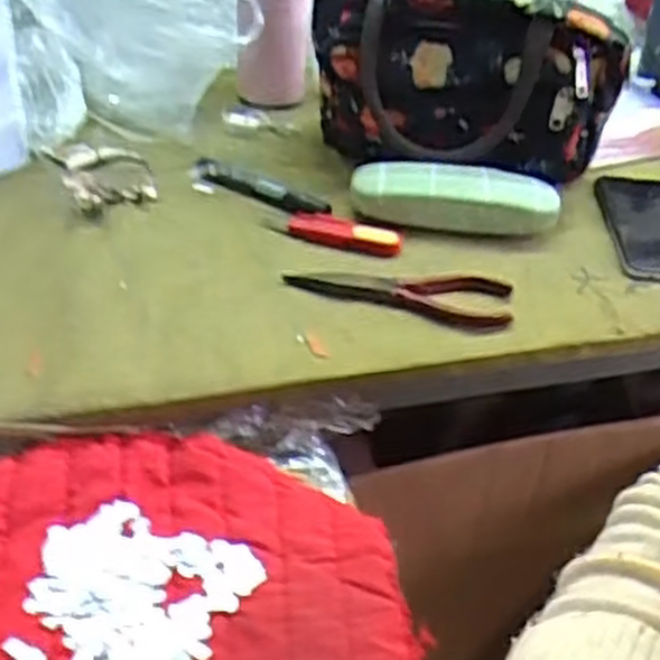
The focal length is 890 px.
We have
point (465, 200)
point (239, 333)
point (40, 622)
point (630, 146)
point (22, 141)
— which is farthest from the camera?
point (630, 146)

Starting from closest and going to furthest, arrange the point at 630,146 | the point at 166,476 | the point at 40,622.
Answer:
1. the point at 40,622
2. the point at 166,476
3. the point at 630,146

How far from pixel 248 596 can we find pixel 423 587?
22.66 inches

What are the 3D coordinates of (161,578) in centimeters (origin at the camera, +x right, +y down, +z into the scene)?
(-8.4, 12.5, 44.6)

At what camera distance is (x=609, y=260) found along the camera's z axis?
67.0 centimetres

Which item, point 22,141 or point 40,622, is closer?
point 40,622

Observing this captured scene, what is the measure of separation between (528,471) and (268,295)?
0.425 metres

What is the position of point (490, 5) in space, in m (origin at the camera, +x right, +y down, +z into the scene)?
(0.125, -0.253, 0.696)

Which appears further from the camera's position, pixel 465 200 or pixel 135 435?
pixel 465 200

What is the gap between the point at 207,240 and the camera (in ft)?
2.193

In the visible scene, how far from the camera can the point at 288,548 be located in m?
0.471

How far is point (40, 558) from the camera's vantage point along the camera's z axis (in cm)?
45.2

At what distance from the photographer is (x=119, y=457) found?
50.0cm

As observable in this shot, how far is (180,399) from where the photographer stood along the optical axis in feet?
1.694

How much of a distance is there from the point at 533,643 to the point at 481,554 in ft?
2.263

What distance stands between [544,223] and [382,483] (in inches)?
11.56

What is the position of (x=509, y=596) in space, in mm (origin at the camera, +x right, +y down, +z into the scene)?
(218, 324, 1059)

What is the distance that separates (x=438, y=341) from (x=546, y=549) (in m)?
0.564

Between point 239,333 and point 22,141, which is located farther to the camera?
point 22,141

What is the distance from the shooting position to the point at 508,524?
96.7 centimetres

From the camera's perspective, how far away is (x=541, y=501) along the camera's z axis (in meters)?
0.958

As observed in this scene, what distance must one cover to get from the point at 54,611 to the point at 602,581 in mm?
257

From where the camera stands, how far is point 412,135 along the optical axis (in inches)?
28.50
